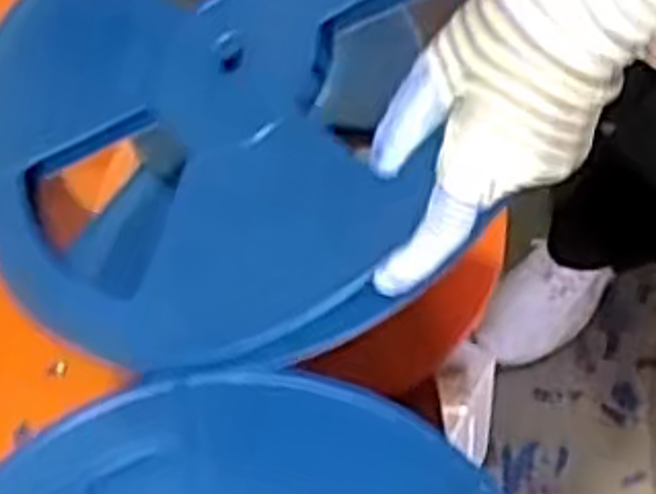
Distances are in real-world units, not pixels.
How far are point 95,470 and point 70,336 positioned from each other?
0.221 feet

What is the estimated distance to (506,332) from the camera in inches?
49.68

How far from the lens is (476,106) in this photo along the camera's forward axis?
1.615ft

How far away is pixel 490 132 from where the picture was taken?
494mm

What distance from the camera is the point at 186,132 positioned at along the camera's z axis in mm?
627

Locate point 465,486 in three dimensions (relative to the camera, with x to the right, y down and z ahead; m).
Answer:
(0.066, 0.115, 0.575)

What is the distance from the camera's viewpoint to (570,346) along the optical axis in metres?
1.271

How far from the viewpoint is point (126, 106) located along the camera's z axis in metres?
0.661

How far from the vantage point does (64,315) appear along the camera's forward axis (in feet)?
1.965

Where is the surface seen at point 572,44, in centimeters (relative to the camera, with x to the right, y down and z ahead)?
(10.0, -8.2, 49.2)

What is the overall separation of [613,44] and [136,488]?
1.017ft

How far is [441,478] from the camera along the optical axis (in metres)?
0.578

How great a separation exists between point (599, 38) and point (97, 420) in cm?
30.3

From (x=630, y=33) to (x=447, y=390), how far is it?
429mm

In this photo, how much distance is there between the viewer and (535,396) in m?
1.250

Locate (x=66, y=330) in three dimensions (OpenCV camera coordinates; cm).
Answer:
(-12.6, 4.1, 59.7)
